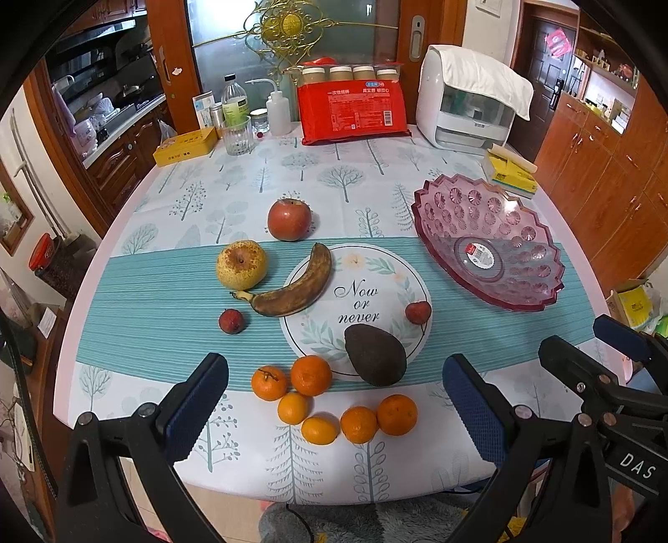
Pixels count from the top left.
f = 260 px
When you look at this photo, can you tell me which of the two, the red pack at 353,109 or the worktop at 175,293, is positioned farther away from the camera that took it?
red pack

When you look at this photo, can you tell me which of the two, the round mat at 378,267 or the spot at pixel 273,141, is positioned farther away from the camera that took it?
spot at pixel 273,141

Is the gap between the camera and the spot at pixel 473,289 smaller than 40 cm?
yes

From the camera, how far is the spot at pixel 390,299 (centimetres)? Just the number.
33.7

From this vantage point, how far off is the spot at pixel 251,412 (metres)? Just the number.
0.257

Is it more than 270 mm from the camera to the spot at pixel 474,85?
yes

